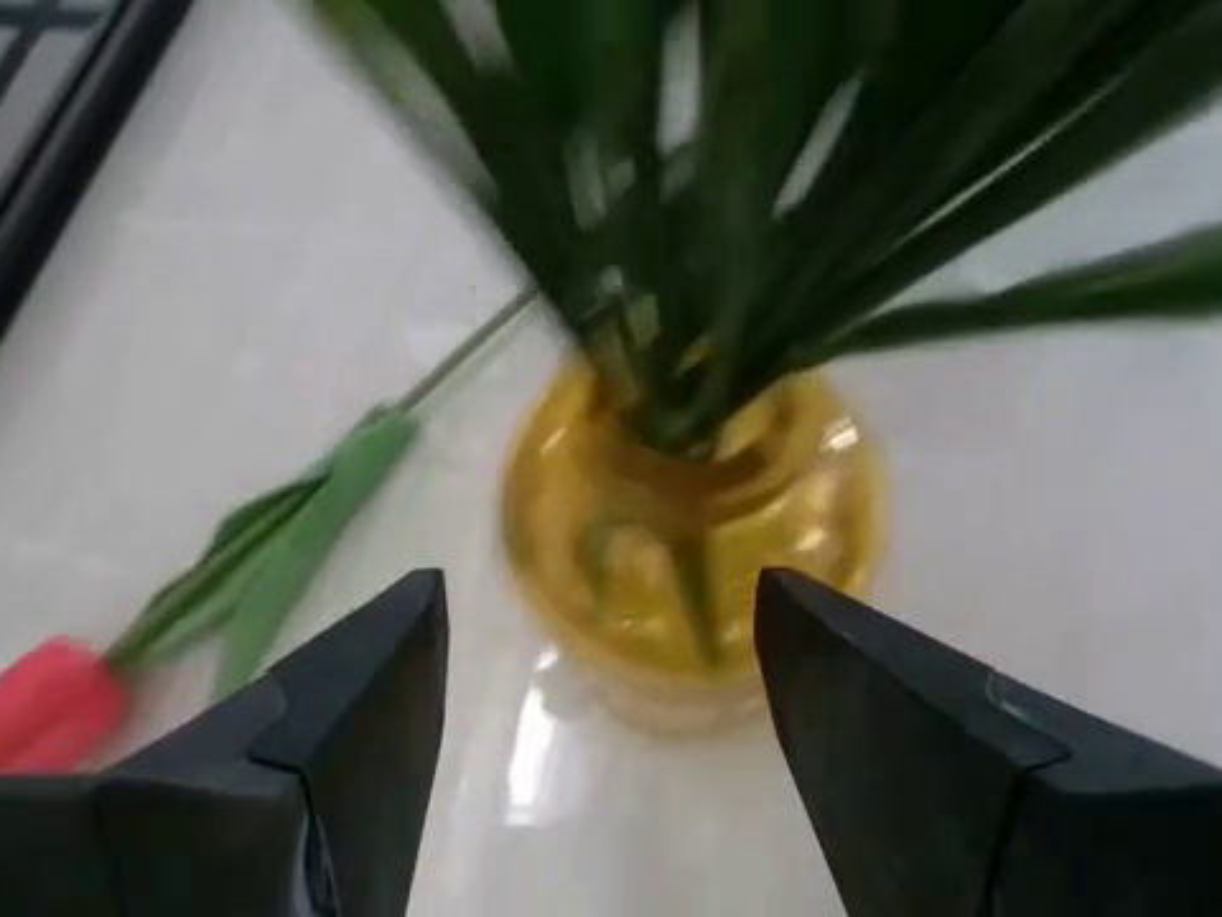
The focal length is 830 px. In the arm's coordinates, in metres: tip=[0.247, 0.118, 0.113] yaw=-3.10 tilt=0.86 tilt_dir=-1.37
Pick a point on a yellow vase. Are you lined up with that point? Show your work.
Yellow vase: pixel (693, 533)
Where the gripper would land if lowered straight down: (617, 654)
Offset right in the image ≈ 0.013 m
Offset up in the image ≈ 0.011 m
Image right, in the arm's axes = (cos(yaw), sin(yaw)) = (cos(-3.10), sin(-3.10)) = (-0.999, -0.042)
Image up, in the arm's axes = (-sin(yaw), cos(yaw)) = (0.042, -0.999)
Move = offset right × image right + offset up × image up = 0.013 × (-0.999, -0.042) + 0.011 × (0.042, -0.999) = (-0.013, -0.012) m
Target = tip + move = (0.247, 0.118) + (-0.013, -0.012) = (0.234, 0.106) m
Distance to move = √((-0.013)² + (-0.012)²) = 0.018 m
Lined up (within 0.02 m)? 0.018 < 0.02, so yes
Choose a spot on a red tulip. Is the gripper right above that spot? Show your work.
Red tulip: pixel (36, 709)
Where the gripper would land if lowered straight down: (617, 654)
Offset right in the image ≈ -0.158 m
Offset up in the image ≈ 0.012 m, ignoring height (the point only appears below the landing spot because of the viewpoint)
Image right, in the arm's axes = (cos(yaw), sin(yaw)) = (cos(-3.10), sin(-3.10)) = (-0.999, -0.042)
Image up, in the arm's axes = (-sin(yaw), cos(yaw)) = (0.042, -0.999)
Move = offset right × image right + offset up × image up = -0.158 × (-0.999, -0.042) + 0.012 × (0.042, -0.999) = (0.158, -0.005) m
Target = tip + move = (0.247, 0.118) + (0.158, -0.005) = (0.405, 0.113) m
Distance to move = √(0.158² + (-0.005)²) = 0.158 m
Lined up (within 0.02 m)? 0.158 ≥ 0.02, so no
